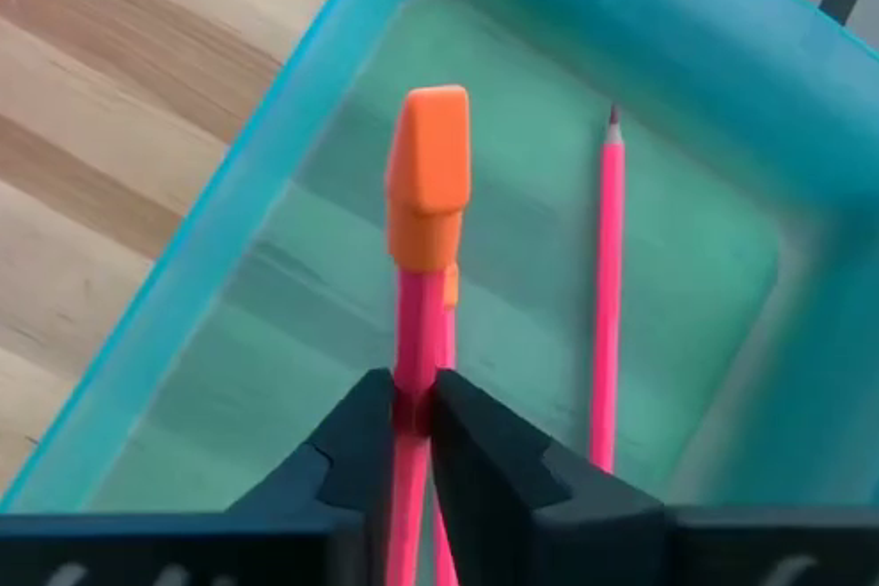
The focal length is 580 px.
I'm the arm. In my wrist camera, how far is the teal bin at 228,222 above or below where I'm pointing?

up by 1.2 centimetres

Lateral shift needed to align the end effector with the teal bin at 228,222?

left by 5.3 centimetres

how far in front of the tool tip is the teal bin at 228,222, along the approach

approx. 8.4 centimetres

